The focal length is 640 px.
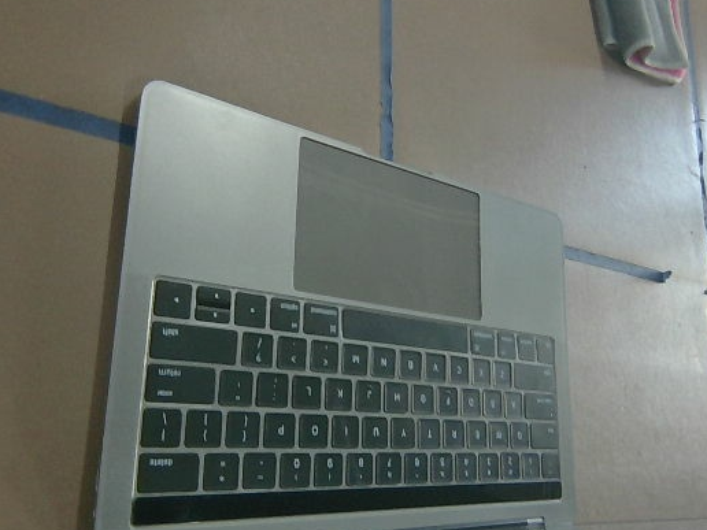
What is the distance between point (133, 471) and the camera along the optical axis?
266 millimetres

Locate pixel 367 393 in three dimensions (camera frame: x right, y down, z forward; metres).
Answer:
(0.008, 0.069, 0.341)

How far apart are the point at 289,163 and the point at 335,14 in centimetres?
11.2

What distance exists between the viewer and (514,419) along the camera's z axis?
0.402 m

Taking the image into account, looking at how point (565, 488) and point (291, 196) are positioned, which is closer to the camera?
point (291, 196)

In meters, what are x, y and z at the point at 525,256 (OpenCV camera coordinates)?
(0.119, -0.006, 0.439)

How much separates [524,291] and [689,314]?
9.27 inches

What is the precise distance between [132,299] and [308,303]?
89mm

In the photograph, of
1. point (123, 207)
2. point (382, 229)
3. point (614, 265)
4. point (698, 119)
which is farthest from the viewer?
point (698, 119)

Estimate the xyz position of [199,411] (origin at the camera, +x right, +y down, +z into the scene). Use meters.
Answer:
(-0.069, 0.066, 0.287)

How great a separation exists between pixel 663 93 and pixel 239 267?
0.499 m

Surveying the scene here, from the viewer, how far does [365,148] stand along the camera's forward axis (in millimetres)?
386

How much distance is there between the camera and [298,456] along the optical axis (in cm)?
31.0

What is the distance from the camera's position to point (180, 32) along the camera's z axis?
33.0cm

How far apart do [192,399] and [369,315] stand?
109 mm

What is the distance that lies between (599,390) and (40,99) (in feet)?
1.334

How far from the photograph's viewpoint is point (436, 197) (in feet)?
1.313

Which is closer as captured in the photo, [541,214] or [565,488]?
[565,488]

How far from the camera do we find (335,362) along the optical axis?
0.333 m

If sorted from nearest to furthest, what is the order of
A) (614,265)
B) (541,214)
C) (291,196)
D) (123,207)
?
(123,207) → (291,196) → (541,214) → (614,265)

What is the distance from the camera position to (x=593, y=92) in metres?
0.546

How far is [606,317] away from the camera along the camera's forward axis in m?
0.493

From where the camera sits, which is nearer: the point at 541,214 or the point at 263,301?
the point at 263,301
